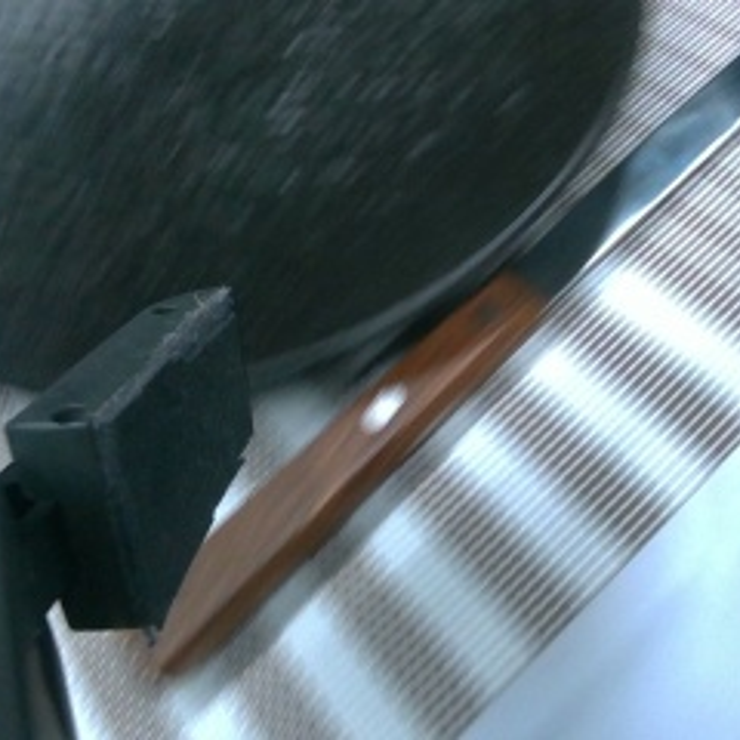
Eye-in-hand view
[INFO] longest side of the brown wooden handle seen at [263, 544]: 10 cm
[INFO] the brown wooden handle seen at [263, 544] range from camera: 13 cm
